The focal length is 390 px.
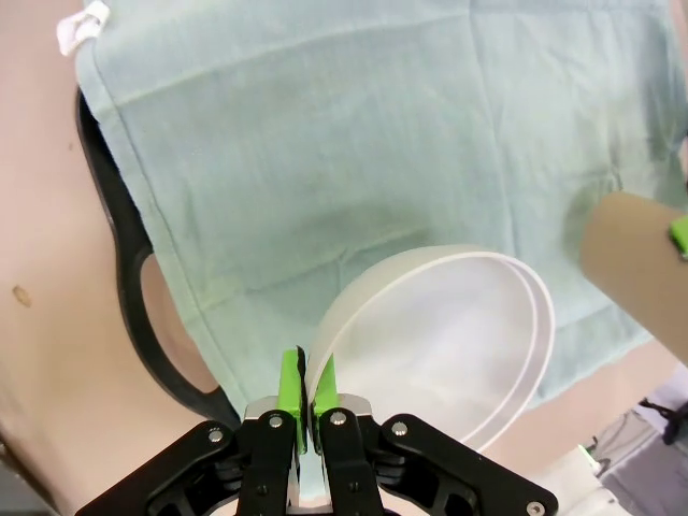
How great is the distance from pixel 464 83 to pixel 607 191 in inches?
5.40

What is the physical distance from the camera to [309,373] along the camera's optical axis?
0.13 meters

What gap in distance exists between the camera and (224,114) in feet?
0.55

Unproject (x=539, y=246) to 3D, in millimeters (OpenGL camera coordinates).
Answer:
(127, 11, -230)

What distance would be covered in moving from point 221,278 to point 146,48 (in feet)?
0.39

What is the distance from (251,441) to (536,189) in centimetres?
20.9

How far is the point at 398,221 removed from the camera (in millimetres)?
206

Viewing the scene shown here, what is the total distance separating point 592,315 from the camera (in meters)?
0.26

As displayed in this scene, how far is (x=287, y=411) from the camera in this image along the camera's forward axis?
11.3cm

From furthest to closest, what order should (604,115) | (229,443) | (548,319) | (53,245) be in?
1. (604,115)
2. (53,245)
3. (548,319)
4. (229,443)

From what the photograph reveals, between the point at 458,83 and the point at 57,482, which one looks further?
the point at 57,482

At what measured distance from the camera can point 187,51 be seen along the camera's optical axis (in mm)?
146

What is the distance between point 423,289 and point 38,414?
278 mm

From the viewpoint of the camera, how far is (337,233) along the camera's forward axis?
20.1cm

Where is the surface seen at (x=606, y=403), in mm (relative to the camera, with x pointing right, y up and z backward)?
(282, -148, -330)

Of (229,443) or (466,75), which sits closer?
(229,443)

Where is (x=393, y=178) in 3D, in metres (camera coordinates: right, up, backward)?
(0.027, 0.044, -0.198)

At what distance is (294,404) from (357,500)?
4.5cm

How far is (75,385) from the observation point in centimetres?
20.8

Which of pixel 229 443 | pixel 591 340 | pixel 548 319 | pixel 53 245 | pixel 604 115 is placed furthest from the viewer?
pixel 591 340

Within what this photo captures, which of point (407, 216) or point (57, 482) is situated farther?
point (57, 482)

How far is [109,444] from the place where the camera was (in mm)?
227

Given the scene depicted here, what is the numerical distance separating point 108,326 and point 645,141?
39.6 centimetres
